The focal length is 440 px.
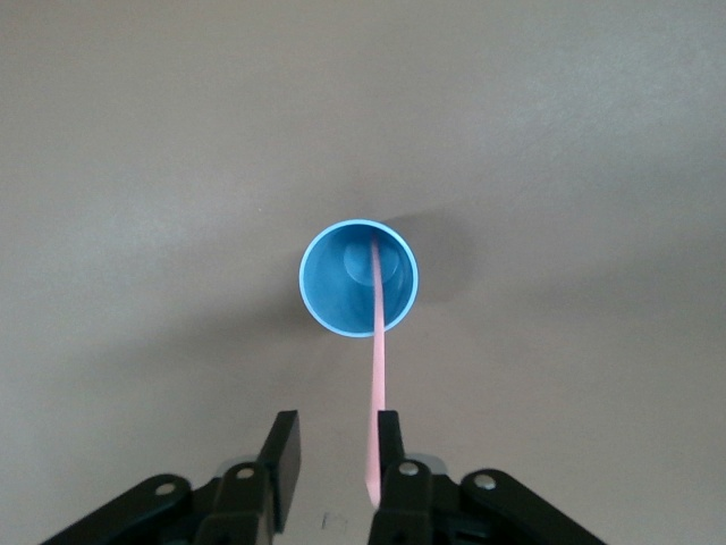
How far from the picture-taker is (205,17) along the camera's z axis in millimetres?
372

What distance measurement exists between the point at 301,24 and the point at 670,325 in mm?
404

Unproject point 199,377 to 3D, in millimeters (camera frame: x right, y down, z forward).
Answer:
(-162, 100, 425)

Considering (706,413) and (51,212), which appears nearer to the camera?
(706,413)

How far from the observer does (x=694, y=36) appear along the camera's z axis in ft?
1.106

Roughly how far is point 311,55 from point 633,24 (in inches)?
10.11

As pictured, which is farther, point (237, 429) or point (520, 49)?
point (237, 429)

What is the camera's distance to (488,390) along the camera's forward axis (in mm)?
399

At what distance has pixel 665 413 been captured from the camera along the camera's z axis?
0.385 meters

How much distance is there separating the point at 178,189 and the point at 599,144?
365 mm

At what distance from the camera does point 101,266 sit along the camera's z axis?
1.370 feet

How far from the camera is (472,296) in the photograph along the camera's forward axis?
38.7cm

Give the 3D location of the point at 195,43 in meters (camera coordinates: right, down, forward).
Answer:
(-0.147, -0.199, 0.376)

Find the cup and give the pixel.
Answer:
(336,296)

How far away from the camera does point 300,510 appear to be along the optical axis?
0.437 metres

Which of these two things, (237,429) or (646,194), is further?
(237,429)

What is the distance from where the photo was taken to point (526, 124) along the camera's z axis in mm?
360

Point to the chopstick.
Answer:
(379,363)

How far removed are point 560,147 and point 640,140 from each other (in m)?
0.062
